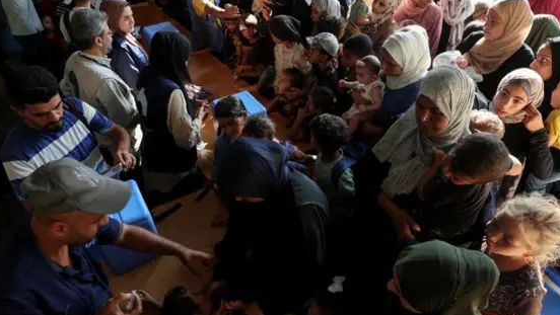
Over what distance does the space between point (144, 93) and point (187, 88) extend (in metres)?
0.29

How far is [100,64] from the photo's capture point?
2581 mm

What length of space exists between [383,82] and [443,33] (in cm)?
134

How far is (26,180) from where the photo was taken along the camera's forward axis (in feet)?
4.54

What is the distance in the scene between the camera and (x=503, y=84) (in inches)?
89.5

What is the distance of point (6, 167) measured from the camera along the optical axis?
6.31 feet

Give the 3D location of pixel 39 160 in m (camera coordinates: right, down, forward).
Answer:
(-1.11, 0.01, 1.98)

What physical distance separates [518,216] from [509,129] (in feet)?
2.88

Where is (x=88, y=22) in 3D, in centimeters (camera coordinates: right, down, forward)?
(-113, -80, 255)

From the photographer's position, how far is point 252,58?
4141mm

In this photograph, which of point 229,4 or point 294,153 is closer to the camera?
point 294,153

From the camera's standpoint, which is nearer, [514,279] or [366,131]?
[514,279]

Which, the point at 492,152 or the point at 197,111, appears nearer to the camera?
the point at 492,152

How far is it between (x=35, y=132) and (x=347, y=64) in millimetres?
2114

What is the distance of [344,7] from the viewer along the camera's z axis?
4.27 m

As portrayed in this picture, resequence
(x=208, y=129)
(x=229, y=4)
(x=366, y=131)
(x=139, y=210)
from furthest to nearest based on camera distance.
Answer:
1. (x=229, y=4)
2. (x=208, y=129)
3. (x=366, y=131)
4. (x=139, y=210)

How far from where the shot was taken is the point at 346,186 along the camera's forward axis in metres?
2.25

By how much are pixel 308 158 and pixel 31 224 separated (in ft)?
5.87

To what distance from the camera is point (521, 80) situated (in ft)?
7.17

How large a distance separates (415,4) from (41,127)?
2874 millimetres

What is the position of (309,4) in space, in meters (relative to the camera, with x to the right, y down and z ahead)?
(0.28, -1.44, 4.01)

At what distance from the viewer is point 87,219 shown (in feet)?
4.56

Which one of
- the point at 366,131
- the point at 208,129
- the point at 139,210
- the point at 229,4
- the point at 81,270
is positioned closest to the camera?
the point at 81,270
